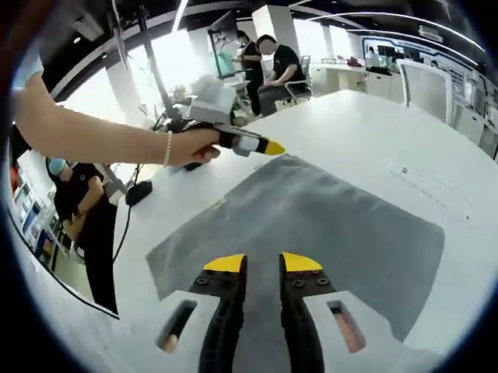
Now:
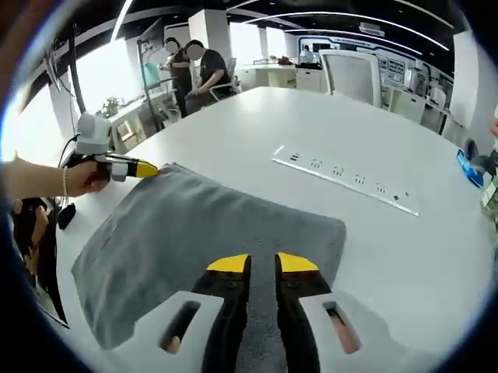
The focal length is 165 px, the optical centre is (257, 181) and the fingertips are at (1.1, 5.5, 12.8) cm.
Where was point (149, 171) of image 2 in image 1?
[279, 151]
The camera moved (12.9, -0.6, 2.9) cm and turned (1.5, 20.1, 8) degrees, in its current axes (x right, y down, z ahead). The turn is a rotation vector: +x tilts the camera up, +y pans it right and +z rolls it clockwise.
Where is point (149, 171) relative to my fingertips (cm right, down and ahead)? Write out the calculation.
In image 1: (279, 151)
Lens distortion: too large to triangulate
Depth by eye: about 26.5 cm
Right of the camera: about -20.5 cm
Down from the camera: about -1.9 cm
Offset = (right, down, depth) - fingertips = (-20.5, -1.9, 26.5) - (1.1, 5.5, 12.8) = (-21.6, -7.4, 13.7) cm
Would closing now pinch that exact spot? no
